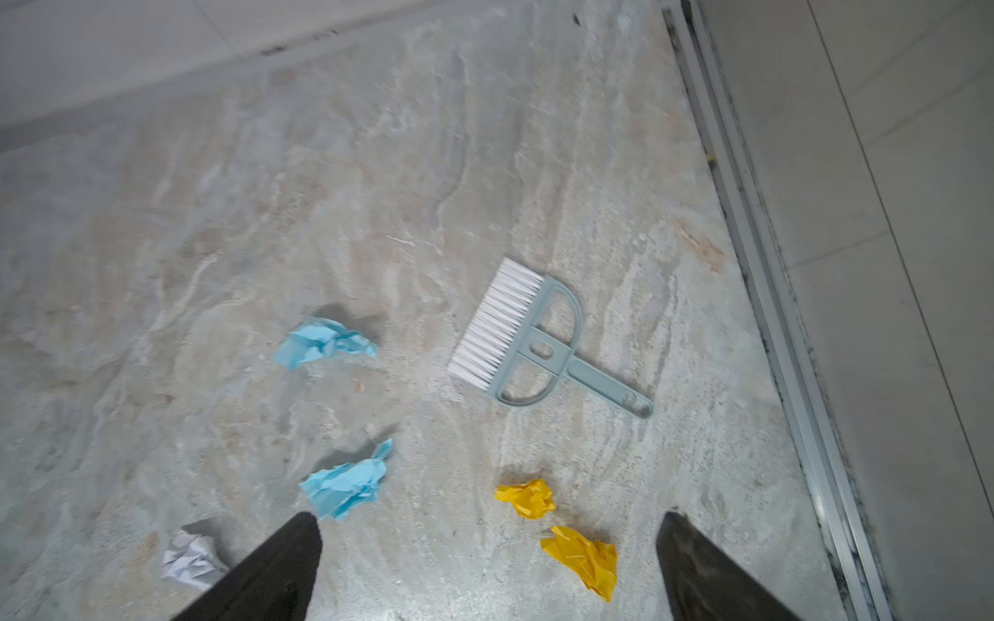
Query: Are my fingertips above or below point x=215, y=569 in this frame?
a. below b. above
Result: b
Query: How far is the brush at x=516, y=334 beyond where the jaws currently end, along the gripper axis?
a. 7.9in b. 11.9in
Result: a
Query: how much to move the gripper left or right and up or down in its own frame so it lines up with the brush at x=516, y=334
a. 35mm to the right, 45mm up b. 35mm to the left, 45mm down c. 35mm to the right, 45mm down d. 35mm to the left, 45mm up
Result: c
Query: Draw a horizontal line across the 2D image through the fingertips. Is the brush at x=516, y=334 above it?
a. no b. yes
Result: b
